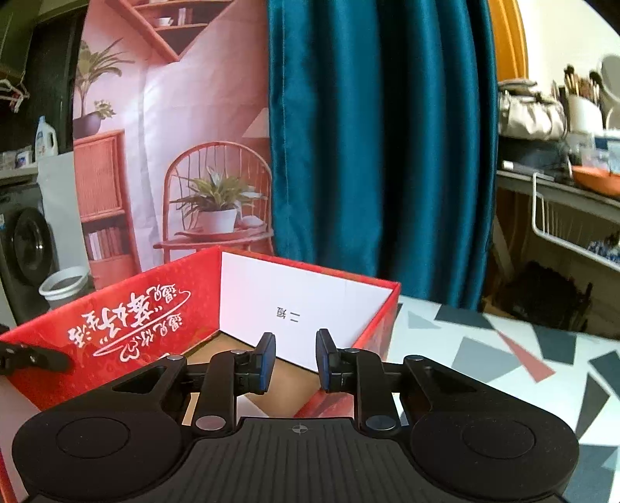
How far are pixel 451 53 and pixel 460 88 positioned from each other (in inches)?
3.09

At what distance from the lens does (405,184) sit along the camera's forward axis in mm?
494

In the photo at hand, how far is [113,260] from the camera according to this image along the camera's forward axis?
3.123 ft

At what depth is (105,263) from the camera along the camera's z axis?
0.94 m

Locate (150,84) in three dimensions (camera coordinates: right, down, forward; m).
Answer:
(-0.529, -0.677, 0.794)

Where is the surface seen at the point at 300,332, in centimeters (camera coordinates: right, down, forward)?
(0.4, 6.9, 31.8)

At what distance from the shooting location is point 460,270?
0.57 m

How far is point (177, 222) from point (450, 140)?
3.051ft

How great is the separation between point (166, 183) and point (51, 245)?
1.47 meters

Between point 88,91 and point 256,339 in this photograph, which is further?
point 88,91

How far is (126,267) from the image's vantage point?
98.2 centimetres

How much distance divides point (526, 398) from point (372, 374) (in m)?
0.33

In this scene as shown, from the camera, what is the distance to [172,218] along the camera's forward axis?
1.00 metres

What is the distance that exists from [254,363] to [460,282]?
62.3cm

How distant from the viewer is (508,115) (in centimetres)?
44.5

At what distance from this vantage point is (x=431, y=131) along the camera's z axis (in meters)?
0.43

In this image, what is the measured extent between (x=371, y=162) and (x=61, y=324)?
0.52 metres

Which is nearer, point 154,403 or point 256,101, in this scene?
point 154,403

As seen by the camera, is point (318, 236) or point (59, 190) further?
point (59, 190)

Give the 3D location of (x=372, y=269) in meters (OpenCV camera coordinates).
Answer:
(0.155, -0.002, 0.583)

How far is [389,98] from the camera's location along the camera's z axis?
1.465 feet

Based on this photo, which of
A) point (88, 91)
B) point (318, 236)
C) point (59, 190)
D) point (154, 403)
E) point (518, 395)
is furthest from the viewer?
point (59, 190)

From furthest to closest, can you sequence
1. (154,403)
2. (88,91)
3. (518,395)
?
1. (88,91)
2. (518,395)
3. (154,403)
